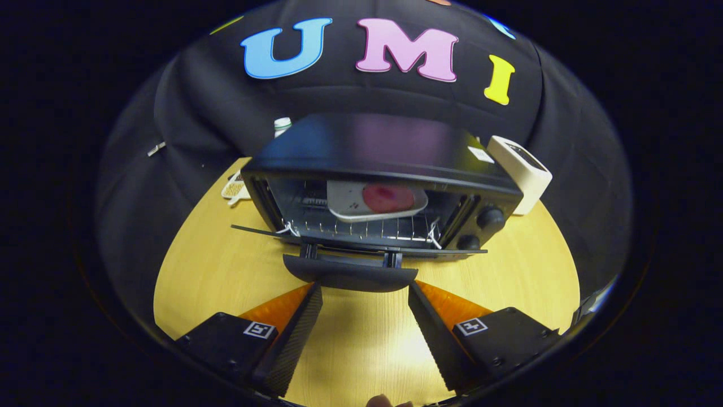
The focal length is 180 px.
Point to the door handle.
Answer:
(350,275)

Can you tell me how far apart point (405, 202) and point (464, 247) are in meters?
0.116

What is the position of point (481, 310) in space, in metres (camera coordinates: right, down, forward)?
(0.072, 0.071, 0.082)

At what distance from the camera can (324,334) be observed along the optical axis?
0.658ft

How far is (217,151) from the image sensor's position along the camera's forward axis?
1.962 feet

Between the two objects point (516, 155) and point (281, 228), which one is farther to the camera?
point (516, 155)

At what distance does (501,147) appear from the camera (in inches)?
14.41

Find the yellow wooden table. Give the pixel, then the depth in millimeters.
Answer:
(226, 272), 245 millimeters

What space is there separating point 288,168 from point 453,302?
0.612ft

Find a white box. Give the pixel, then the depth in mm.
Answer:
(522, 172), 309 mm

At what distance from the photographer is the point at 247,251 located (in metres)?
0.283

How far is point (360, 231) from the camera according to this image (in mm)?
262

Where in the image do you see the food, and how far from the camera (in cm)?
[388,198], 28.3 cm

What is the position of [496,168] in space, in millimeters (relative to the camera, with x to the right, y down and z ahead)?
(161, -60, 182)

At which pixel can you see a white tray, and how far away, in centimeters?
[344, 203], 27.4 centimeters

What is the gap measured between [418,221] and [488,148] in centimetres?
39.6

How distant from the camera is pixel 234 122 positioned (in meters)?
0.534

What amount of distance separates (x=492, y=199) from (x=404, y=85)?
2.032 feet

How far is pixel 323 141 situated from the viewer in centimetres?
20.2

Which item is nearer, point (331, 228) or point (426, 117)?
point (331, 228)

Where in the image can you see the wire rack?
(361, 229)

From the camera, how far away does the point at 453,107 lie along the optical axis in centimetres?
57.6
